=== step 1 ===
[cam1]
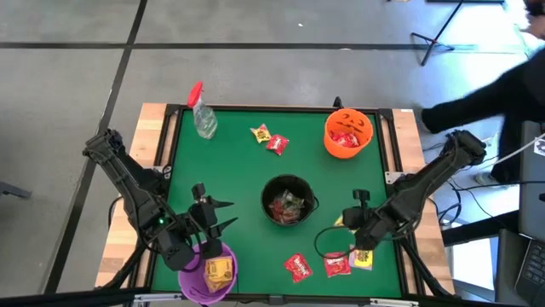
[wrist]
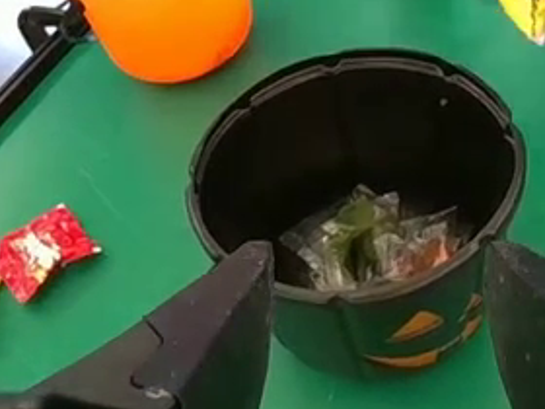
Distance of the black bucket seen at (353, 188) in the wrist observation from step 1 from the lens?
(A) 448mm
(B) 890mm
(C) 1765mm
(A) 448mm
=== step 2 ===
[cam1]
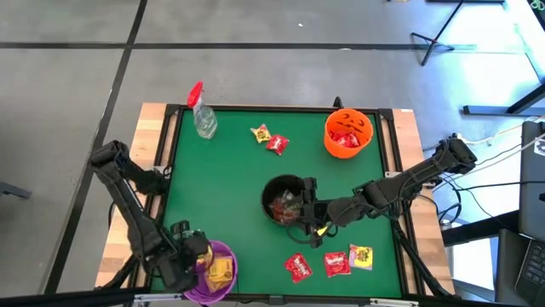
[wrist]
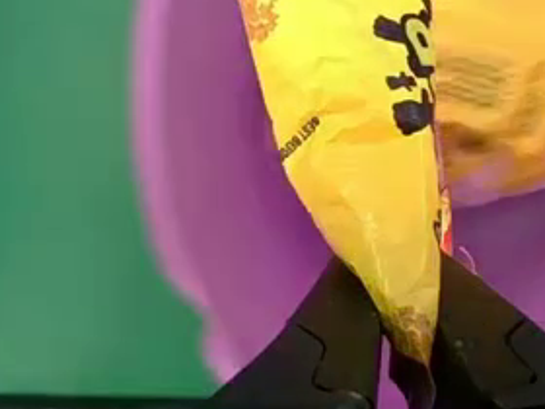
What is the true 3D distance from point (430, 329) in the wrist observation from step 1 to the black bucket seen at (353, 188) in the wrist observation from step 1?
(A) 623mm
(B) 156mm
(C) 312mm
(B) 156mm
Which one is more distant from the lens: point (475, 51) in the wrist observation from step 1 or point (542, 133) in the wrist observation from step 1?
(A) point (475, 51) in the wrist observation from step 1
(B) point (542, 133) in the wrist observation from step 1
(A) point (475, 51) in the wrist observation from step 1
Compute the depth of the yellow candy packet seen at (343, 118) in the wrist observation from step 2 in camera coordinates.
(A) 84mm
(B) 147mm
(A) 84mm
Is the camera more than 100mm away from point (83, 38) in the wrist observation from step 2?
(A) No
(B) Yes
(B) Yes
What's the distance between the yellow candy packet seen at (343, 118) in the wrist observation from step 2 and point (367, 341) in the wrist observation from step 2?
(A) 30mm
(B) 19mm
(A) 30mm
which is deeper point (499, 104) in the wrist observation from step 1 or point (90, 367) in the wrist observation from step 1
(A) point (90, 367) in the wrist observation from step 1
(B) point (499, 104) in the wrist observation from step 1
(B) point (499, 104) in the wrist observation from step 1
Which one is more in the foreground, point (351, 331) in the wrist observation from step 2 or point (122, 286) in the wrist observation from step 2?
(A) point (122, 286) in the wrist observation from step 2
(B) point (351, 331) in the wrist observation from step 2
(B) point (351, 331) in the wrist observation from step 2
